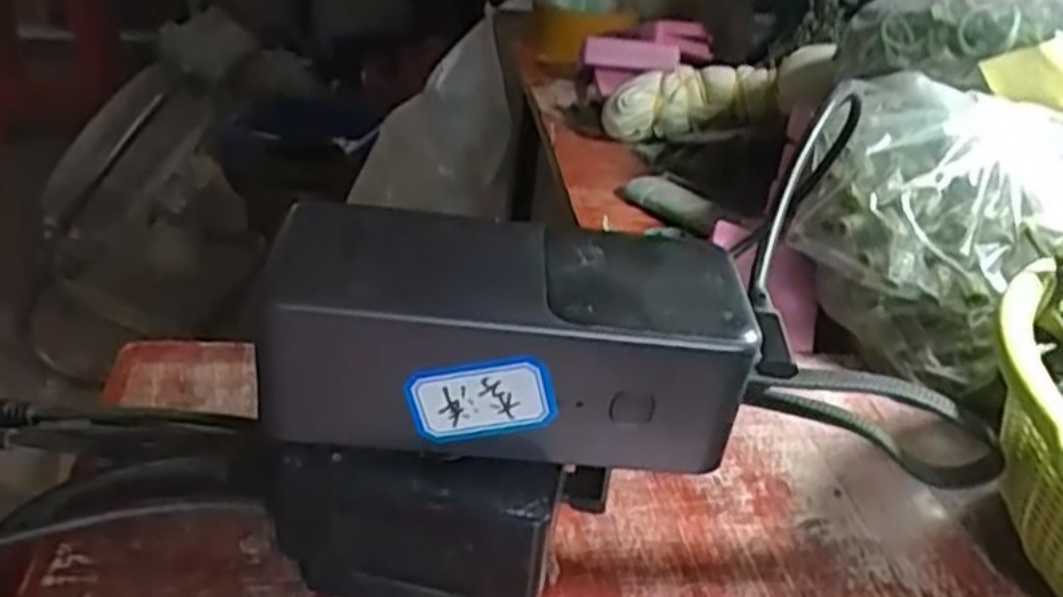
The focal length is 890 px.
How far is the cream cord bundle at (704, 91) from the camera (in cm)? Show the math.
Edges: (600, 115), (832, 74)
Physical size ≈ 16.3 cm
Size in the image = √((832 - 600)² + (115 - 74)²) = 236 px
Distance from the camera = focal length · physical size / size in the image = 890 · 16.3 / 236 = 61.5 cm
